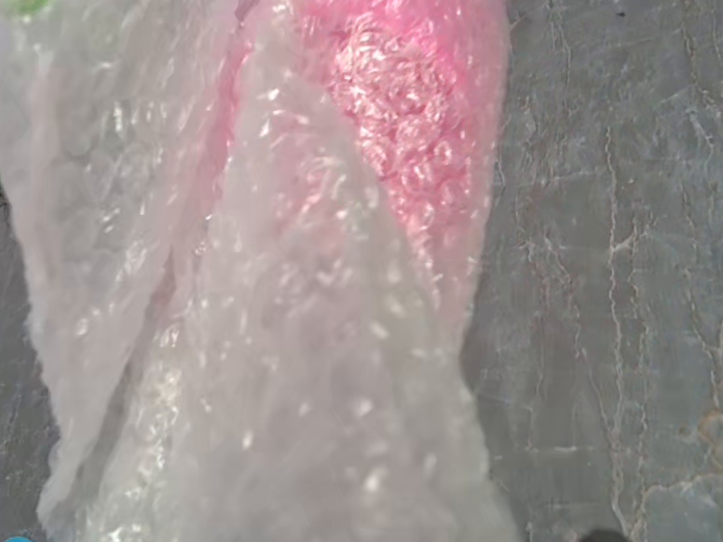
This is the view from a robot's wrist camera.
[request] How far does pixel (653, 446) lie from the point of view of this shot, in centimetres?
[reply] 31.5 centimetres.
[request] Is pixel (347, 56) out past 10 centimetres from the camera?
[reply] Yes.
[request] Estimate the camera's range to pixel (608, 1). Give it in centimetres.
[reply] 40.7 centimetres.
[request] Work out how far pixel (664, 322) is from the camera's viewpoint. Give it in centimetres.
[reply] 33.1 centimetres.
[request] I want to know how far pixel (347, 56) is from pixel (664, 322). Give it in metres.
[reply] 0.232 metres.
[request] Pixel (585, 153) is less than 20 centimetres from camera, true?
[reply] No.
